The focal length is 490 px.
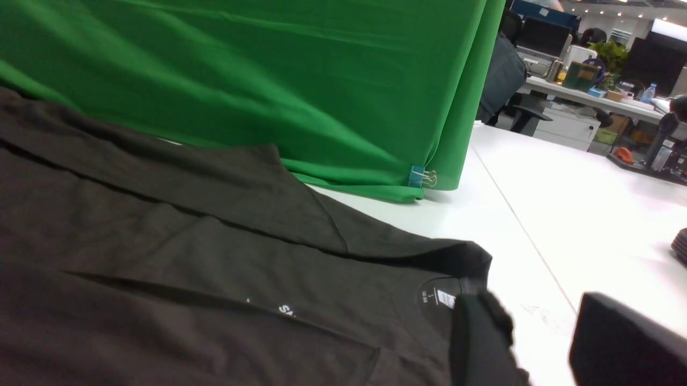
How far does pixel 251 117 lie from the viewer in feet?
2.197

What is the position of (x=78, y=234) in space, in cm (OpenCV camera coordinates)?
(-24.3, 2.8, 43.3)

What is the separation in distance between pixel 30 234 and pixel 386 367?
1.048ft

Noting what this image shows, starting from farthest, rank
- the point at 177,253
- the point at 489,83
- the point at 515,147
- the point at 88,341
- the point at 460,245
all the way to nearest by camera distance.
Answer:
the point at 489,83, the point at 515,147, the point at 460,245, the point at 177,253, the point at 88,341

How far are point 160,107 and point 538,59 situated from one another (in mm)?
3100

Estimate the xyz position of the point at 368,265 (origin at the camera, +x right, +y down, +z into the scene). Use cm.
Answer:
(1.7, 6.7, 51.3)

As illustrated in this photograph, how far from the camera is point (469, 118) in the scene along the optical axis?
685 mm

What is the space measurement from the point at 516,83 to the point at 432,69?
0.976 meters

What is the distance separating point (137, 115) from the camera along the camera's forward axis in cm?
67.6

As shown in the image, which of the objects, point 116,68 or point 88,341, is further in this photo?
point 116,68

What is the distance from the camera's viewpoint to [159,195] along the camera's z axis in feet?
1.724

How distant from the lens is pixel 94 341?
331 mm

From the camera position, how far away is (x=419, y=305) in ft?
1.536

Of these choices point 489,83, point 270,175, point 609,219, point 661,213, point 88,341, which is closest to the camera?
point 88,341

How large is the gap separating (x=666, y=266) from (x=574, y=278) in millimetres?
231

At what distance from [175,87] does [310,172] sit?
0.703 feet

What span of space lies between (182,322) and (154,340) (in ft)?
0.088

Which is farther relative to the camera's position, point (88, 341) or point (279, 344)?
point (279, 344)

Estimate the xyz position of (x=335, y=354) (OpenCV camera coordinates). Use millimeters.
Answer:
(-14, 119, 380)

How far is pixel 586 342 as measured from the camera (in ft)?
0.345

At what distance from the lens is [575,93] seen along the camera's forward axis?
304.1cm

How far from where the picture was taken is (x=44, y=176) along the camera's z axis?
0.506m
